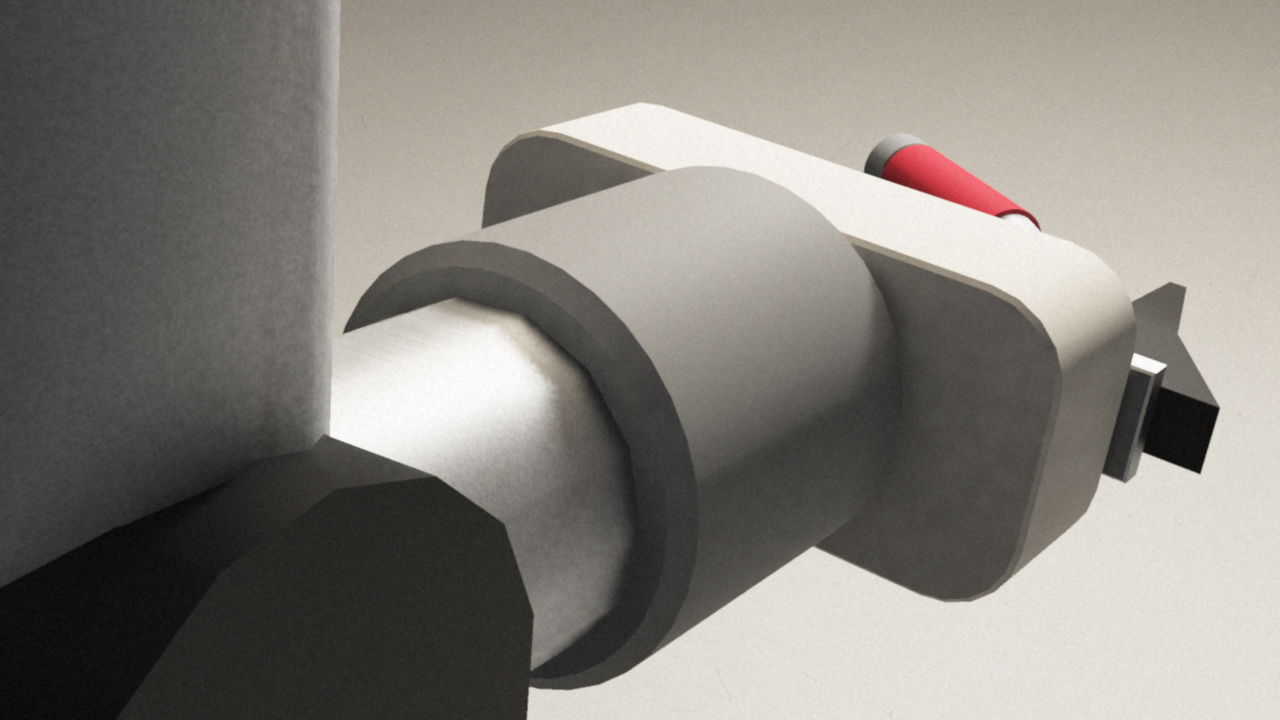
quick check: point (921, 456) or point (186, 611) closer to cam?
Point (186, 611).
Now determine: point (189, 536) or point (715, 215), which is farther from the camera?
Point (715, 215).
What's the camera's distance to point (342, 216), in mm?
1232 mm.
Please tell me the depth of point (769, 212) as seen from the camera. [mm]
281 mm.
Could you estimate how far point (418, 517) is from the camera, in mm?
186 mm.
Find the distance between point (715, 215) and point (186, 611). [mm]
130 mm.
